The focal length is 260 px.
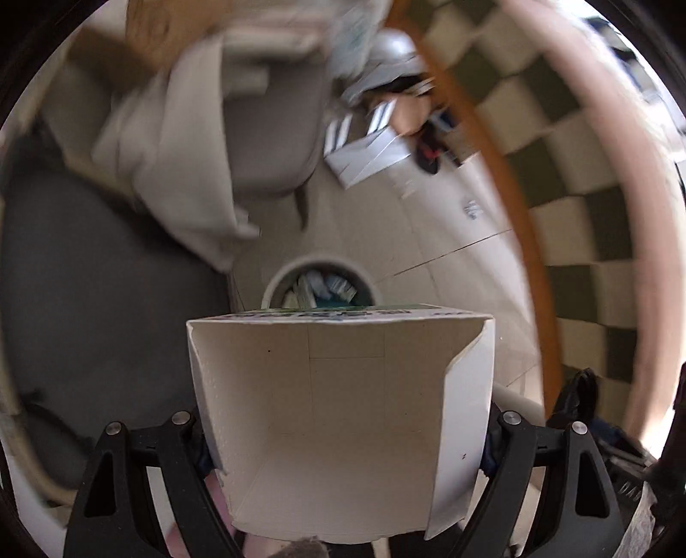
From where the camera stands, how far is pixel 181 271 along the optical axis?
1.531 feet

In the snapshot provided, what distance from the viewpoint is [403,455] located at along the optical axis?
117mm

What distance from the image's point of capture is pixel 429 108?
28.16 inches

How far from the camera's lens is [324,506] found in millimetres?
81

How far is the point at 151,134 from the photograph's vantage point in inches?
9.12

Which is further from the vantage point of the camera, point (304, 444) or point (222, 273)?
point (222, 273)

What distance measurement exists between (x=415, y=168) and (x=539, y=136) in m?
0.68

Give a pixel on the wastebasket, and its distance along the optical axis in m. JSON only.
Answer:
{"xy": [281, 279], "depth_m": 0.520}

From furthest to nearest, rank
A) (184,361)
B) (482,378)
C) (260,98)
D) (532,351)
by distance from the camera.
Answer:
1. (532,351)
2. (184,361)
3. (260,98)
4. (482,378)

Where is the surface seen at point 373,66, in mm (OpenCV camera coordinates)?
(84, -660, 570)

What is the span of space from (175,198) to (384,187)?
2.146ft

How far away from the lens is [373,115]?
0.72m

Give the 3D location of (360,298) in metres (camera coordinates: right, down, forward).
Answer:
(0.033, 0.021, 0.579)

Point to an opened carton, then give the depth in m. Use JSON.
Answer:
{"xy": [338, 421], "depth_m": 0.135}

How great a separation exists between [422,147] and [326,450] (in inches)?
37.42

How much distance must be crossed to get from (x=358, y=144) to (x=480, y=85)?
0.61 metres

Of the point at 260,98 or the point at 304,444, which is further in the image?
the point at 260,98

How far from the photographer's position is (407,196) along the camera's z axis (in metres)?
0.82

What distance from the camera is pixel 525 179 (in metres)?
0.24
